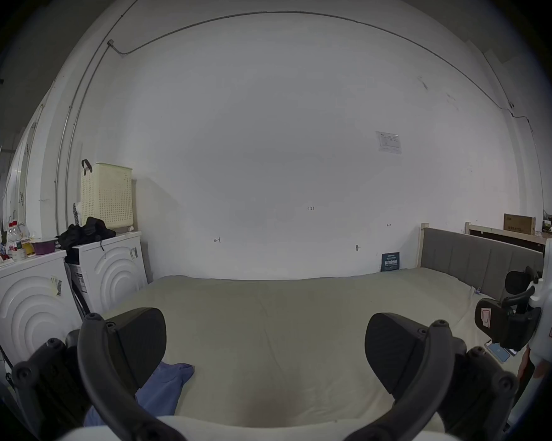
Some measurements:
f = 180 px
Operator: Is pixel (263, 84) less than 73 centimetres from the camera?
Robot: Nope.
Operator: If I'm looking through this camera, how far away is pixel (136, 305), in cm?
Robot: It's 65 centimetres away.
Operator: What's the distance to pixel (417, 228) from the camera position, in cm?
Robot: 117 centimetres.
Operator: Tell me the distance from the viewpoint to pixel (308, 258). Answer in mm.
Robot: I'd estimate 1177 millimetres.
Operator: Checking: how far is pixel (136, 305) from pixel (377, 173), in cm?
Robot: approx 171 centimetres
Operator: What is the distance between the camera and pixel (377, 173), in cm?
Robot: It's about 114 centimetres away.
